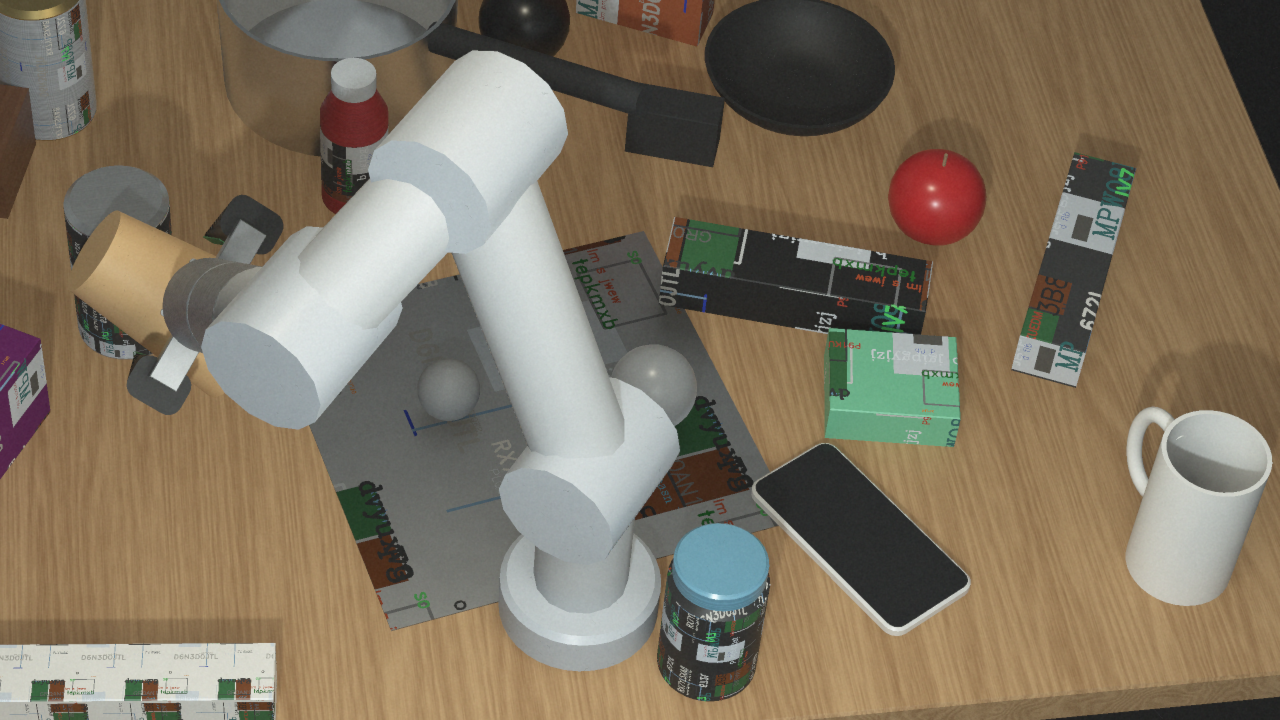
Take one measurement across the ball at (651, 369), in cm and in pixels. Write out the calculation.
Real span ≈ 5.3 cm
Endpoints: (628, 352), (693, 401)
Span in the image = √((693 − 628)² + (401 − 352)²) = 81 px
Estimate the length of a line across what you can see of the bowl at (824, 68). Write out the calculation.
Real span ≈ 13.7 cm
Endpoints: (706, 68), (894, 68)
Span in the image = 894 − 706 = 188 px
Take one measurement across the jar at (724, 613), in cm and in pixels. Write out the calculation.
Real span ≈ 5.9 cm
Endpoints: (663, 603), (763, 620)
Span in the image = √((763 − 663)² + (620 − 603)²) = 101 px
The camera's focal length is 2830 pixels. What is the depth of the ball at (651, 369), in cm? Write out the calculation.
Depth = focal length × real span ÷ span in the image = 2830 × 5.3 ÷ 81 = 185.2 cm
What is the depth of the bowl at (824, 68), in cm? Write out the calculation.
Depth = focal length × real span ÷ span in the image = 2830 × 13.7 ÷ 188 = 206.2 cm
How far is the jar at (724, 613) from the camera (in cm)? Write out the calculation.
Depth = focal length × real span ÷ span in the image = 2830 × 5.9 ÷ 101 = 165.3 cm
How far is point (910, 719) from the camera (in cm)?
173.3
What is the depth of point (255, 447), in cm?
182.1
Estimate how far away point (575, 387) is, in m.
1.58
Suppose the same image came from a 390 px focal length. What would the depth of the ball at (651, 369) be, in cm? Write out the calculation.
Depth = focal length × real span ÷ span in the image = 390 × 5.3 ÷ 81 = 25.5 cm
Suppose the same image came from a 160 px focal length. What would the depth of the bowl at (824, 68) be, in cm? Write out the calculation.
Depth = focal length × real span ÷ span in the image = 160 × 13.7 ÷ 188 = 11.7 cm
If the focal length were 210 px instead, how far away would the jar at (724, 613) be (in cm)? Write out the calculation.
Depth = focal length × real span ÷ span in the image = 210 × 5.9 ÷ 101 = 12.3 cm
